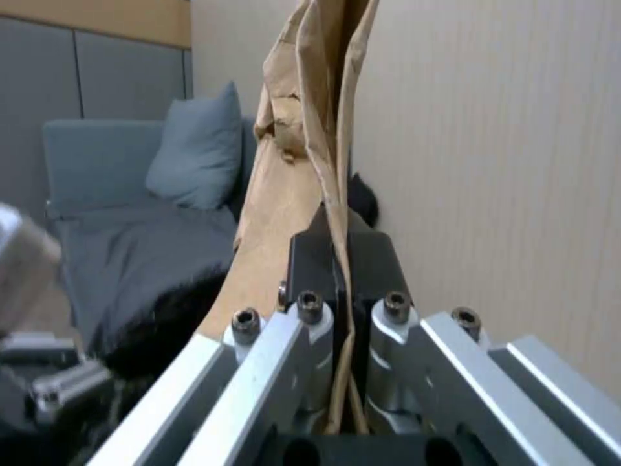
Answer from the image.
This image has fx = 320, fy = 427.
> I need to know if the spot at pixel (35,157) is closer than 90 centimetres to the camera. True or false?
false
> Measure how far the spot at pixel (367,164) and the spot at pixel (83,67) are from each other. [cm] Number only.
133.9
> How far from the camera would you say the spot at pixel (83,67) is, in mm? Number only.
1417
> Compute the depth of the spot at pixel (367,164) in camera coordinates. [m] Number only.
1.011
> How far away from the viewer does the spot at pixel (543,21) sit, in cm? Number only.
64.4
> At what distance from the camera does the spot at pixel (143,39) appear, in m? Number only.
1.559
